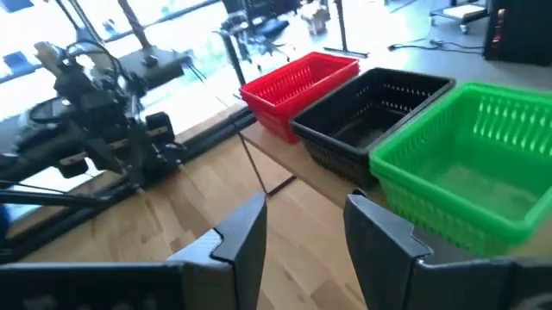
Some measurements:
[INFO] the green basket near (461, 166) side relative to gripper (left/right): right
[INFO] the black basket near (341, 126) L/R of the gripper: right
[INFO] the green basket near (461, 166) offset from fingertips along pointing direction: 17 cm
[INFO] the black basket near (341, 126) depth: 37 cm
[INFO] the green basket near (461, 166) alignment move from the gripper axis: right by 18 cm; down by 6 cm
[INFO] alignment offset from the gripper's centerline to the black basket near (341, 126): right by 7 cm; down by 4 cm
